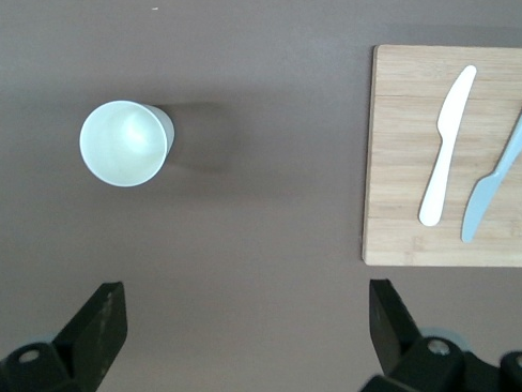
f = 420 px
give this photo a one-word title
tabletop
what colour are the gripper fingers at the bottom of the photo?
the gripper fingers are black.
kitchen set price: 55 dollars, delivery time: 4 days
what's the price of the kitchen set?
55 dollars
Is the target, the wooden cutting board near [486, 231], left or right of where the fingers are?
Right.
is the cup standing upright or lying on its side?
the cup is standing upright.
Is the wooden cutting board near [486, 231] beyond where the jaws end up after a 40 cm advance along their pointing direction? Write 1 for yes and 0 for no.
0
